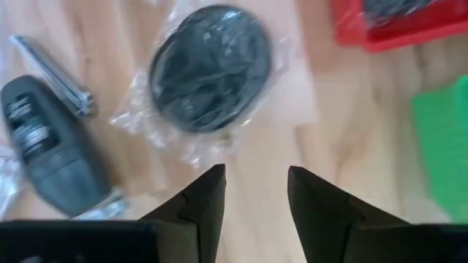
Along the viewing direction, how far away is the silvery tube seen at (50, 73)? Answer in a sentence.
I'd say 7 in.
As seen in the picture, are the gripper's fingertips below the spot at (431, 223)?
No.
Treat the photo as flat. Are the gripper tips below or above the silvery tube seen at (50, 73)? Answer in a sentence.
In the photo, the gripper tips are below the silvery tube seen at (50, 73).
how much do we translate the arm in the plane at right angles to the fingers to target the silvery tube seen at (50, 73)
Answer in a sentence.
Adjust 6 in to the left and 1 in up.
